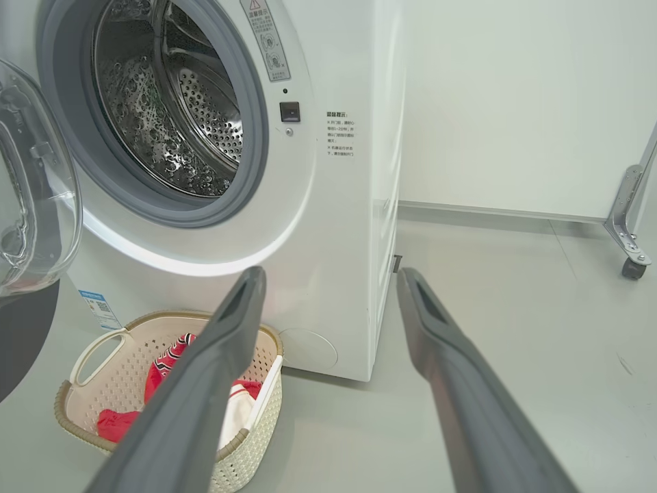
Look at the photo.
At what distance from the camera does the port at (255,137) appear (millimeters)? Number only.
371
Please tell me the depth of the spot at pixel (640,33) as seen from the camera. In millimeters, please. Number only.
672
How far is the spot at pixel (260,438) from where the picture was taken (millimeters)? Number only.
392
Let me know whether the spot at pixel (656,55) is farther from the camera than 500 millimetres. (Y/N)
Y
the depth at the spot at pixel (137,118) (millimeters)? Number only.
536
What is the distance between the spot at pixel (640,33) and the port at (255,137), measured point to point (millimeters)? Number only.
804
Can you tell how far the spot at pixel (522,194) is from the camera (millimeters)? Number only.
889
How far is the spot at pixel (497,135) from me, looking through this camera (millimeters)? Number only.
837
